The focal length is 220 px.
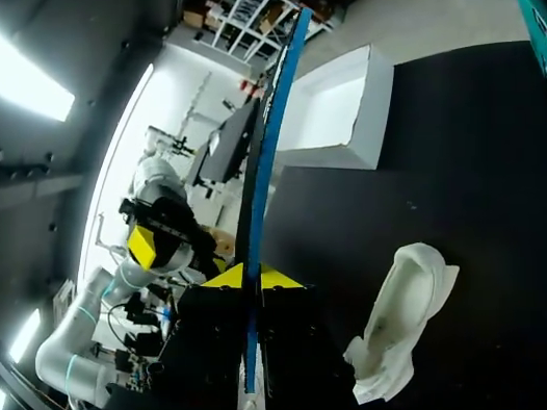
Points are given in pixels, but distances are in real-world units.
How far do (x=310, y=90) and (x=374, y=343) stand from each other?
2.462 ft

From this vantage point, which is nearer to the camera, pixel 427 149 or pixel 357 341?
pixel 357 341

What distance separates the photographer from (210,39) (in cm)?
370.2

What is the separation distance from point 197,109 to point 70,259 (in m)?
4.63

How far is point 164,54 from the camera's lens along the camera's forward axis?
353.0 centimetres

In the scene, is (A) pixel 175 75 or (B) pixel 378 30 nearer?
(B) pixel 378 30

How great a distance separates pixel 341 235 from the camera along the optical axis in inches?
17.90

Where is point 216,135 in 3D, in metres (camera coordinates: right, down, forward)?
(-0.608, -0.745, 2.241)

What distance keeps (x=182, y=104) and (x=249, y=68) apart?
5.672 ft

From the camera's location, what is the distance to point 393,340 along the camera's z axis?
0.20 meters

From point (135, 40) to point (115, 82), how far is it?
1.09 meters

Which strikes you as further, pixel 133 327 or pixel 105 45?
pixel 133 327

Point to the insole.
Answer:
(268, 150)

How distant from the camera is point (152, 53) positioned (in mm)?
3346

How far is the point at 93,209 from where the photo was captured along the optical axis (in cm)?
350.1

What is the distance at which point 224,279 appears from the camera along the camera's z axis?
9.7 cm

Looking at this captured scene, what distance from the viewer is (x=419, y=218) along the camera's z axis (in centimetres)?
31.1

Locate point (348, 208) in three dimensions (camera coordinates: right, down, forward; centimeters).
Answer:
(16.4, 1.0, 46.1)
